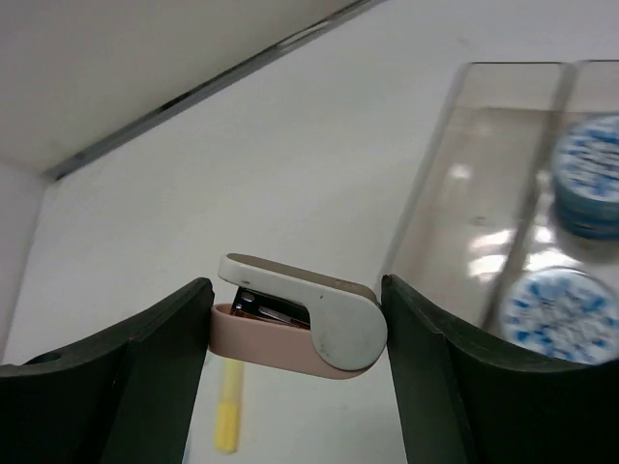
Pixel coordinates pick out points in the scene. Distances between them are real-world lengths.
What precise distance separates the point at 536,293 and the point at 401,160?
0.657 ft

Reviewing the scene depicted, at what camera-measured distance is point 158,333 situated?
9.3cm

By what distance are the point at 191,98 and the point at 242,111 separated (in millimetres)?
141

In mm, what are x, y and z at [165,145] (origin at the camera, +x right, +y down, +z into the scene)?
(-239, -147, 626)

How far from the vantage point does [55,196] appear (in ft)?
2.538

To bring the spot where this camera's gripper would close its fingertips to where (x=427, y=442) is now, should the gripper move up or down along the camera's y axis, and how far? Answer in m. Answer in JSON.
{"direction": "down", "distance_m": 0.031}

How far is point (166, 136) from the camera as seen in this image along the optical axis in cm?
63.3

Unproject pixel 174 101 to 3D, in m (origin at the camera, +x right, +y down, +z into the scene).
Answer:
(-0.239, -0.234, 0.663)

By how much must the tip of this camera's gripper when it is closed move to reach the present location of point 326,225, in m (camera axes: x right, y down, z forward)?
(0.021, -0.029, 0.260)

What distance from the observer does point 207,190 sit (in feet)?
1.739

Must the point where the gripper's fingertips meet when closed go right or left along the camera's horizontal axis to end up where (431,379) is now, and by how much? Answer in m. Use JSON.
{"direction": "right", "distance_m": 0.032}

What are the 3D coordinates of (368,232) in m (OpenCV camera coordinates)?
(0.056, -0.002, 0.381)

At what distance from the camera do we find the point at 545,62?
13.68 inches

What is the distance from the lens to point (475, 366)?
6.4cm

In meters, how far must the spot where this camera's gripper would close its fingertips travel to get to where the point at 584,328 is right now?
0.172

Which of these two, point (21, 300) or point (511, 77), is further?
point (21, 300)

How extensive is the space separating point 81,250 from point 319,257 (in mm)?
473

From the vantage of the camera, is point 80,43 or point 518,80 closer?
point 518,80

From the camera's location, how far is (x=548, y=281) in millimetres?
226

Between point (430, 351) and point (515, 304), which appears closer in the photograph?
point (430, 351)

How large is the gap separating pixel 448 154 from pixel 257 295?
29.1 centimetres

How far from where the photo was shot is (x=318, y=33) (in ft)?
1.739

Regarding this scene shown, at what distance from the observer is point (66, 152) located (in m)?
0.764

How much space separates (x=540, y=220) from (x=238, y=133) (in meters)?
0.393

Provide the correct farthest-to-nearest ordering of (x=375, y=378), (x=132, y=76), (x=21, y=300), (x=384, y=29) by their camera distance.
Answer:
1. (x=21, y=300)
2. (x=132, y=76)
3. (x=384, y=29)
4. (x=375, y=378)

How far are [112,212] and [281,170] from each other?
34.6cm

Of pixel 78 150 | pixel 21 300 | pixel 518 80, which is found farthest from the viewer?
pixel 78 150
